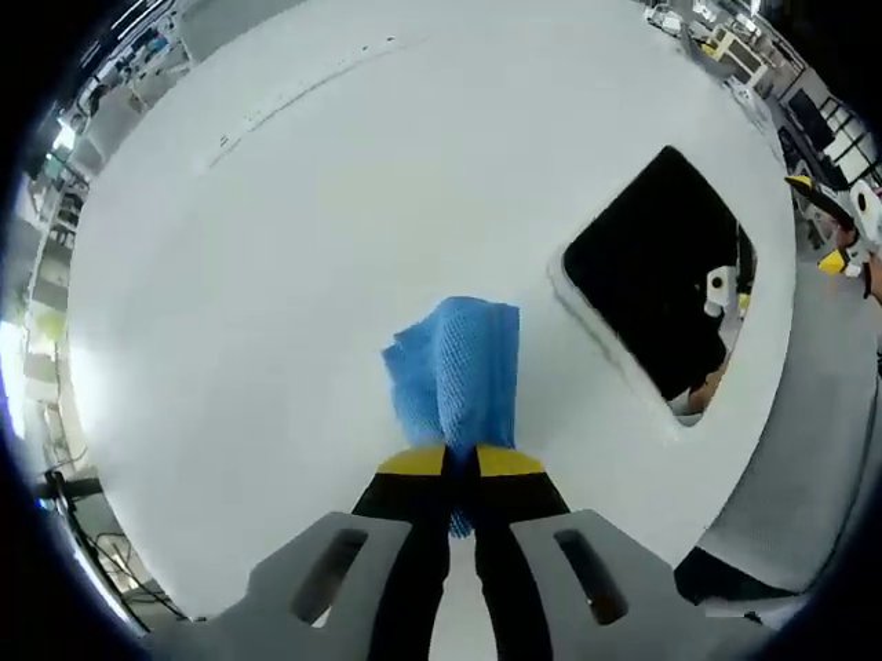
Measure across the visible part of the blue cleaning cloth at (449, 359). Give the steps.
Real span ≈ 6.2 cm
Opposite edges: (446, 444), (452, 297)
Apparent span = sqrt((452 - 446)^2 + (444 - 297)^2) = 147 px
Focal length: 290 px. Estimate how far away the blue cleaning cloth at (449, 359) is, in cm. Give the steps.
Depth = focal length * real span / apparent span = 290 * 6.2 / 147 = 12.2 cm
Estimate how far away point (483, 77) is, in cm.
20.8
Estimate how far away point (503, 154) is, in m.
0.188
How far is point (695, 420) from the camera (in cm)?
15.8
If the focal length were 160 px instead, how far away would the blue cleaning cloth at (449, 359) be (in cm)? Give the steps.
Depth = focal length * real span / apparent span = 160 * 6.2 / 147 = 6.7 cm
